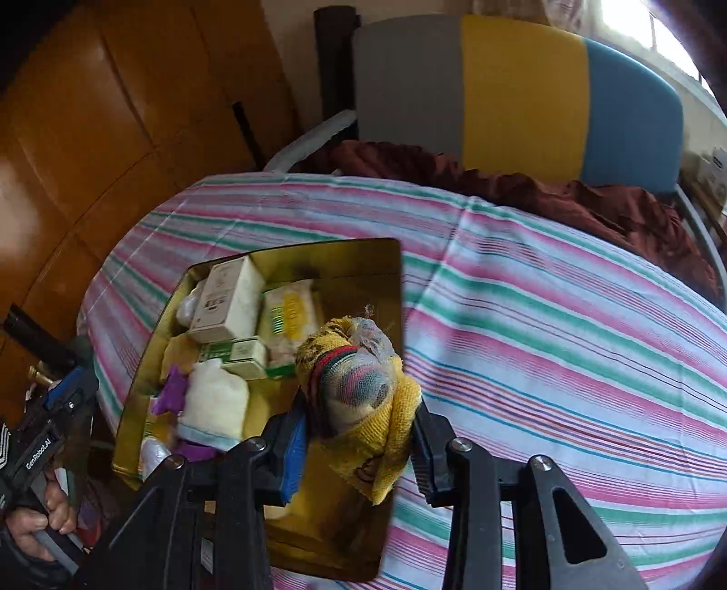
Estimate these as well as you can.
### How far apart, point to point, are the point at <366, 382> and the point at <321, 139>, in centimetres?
Between the point at <366, 382> and the point at <321, 139>, the distance is 83.0 centimetres.

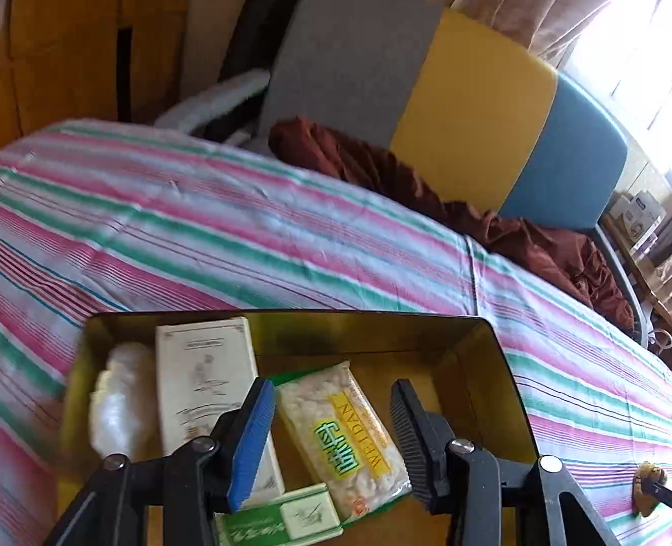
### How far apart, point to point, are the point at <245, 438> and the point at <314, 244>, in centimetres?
Between the point at <245, 438> and the point at <314, 244>, the distance is 22.6 centimetres.

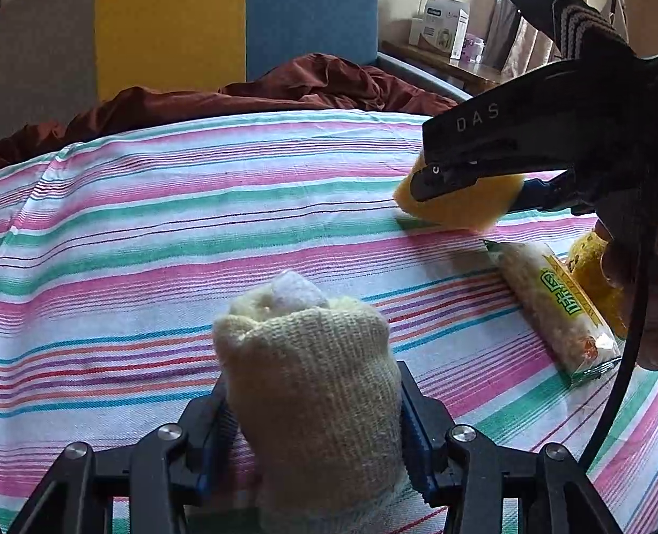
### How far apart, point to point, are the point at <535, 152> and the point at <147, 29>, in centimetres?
Between the point at <535, 152> and the point at <147, 29>, the distance is 84.8 centimetres.

